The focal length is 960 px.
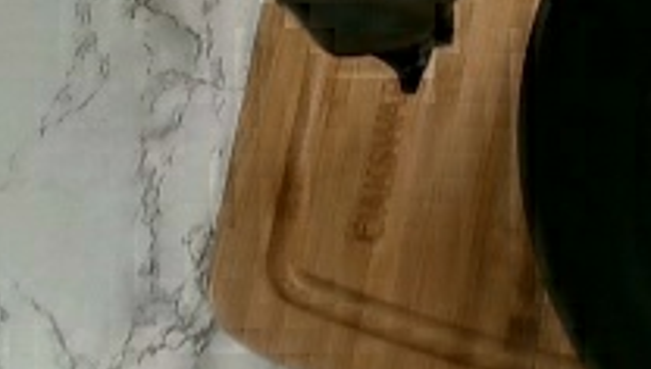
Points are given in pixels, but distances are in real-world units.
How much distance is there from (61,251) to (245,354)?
65 millimetres

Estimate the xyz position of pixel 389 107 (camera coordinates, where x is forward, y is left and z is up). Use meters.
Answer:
(0.250, -0.017, 0.020)

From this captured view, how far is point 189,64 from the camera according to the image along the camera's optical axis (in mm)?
289

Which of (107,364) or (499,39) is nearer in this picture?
(499,39)

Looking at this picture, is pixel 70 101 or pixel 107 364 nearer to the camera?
pixel 107 364

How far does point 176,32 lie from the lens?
29.3cm

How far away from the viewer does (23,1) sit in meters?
0.31

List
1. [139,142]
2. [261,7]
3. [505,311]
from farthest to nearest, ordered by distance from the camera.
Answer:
1. [139,142]
2. [261,7]
3. [505,311]

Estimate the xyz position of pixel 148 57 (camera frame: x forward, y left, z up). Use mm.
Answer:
(293, 52, 38)

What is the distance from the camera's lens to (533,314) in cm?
23.0

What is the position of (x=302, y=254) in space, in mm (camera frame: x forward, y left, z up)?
(245, 6, -18)

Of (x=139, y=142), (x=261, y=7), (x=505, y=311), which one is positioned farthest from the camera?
(x=139, y=142)

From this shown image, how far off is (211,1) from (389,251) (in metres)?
0.10

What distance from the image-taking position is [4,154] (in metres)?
0.30

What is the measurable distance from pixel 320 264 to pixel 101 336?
0.239 ft

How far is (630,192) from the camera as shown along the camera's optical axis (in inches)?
8.72

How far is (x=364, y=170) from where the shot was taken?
24.8cm

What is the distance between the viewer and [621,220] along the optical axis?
217mm

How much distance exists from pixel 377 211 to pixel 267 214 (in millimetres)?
29

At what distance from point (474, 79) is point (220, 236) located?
77mm

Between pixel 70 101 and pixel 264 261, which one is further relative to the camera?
pixel 70 101

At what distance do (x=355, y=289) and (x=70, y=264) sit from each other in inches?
3.60

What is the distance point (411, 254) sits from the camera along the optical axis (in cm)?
23.9
